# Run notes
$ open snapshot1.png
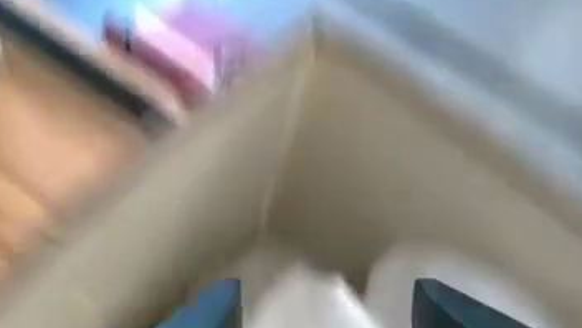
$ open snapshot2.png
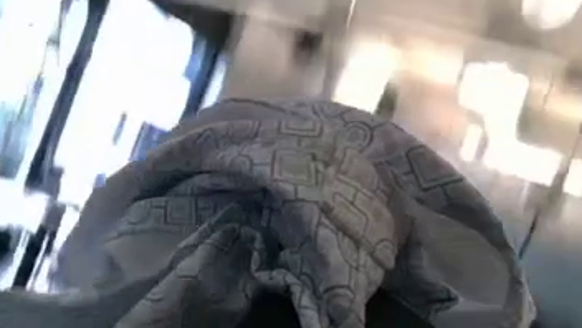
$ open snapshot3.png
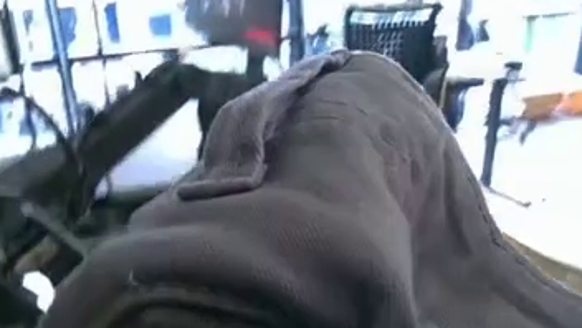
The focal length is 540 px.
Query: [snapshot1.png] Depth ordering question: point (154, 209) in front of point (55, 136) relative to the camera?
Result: yes
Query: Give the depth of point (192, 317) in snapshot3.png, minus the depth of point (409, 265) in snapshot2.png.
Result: -28 mm
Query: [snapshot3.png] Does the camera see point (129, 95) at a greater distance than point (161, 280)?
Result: yes
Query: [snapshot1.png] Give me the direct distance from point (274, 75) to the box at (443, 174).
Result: roughly 87 mm
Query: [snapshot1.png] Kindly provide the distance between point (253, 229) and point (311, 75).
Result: roughly 151 mm
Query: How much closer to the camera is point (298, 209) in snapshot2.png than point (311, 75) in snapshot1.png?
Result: 166 mm
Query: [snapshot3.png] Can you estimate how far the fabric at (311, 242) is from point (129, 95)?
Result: roughly 459 mm
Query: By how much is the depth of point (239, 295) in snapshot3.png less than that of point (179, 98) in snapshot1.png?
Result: 394 mm
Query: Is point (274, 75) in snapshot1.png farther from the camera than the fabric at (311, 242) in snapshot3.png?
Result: yes
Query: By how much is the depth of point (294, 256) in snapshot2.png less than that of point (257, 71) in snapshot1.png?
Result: 132 mm
